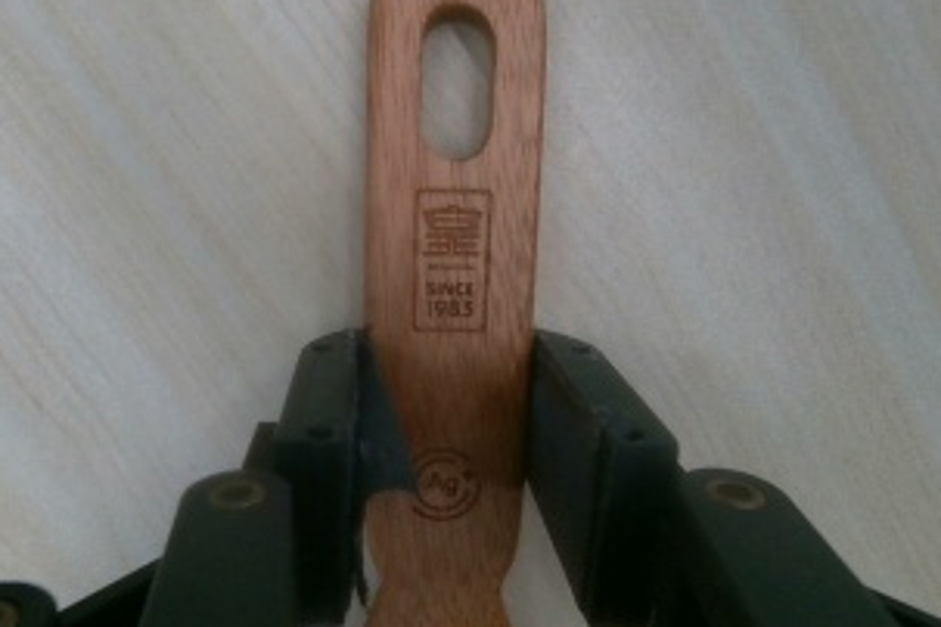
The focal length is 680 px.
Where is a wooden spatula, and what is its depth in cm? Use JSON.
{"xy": [454, 277], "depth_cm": 8.9}
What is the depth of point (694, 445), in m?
0.119
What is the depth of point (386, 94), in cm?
10.2
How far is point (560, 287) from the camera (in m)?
0.110
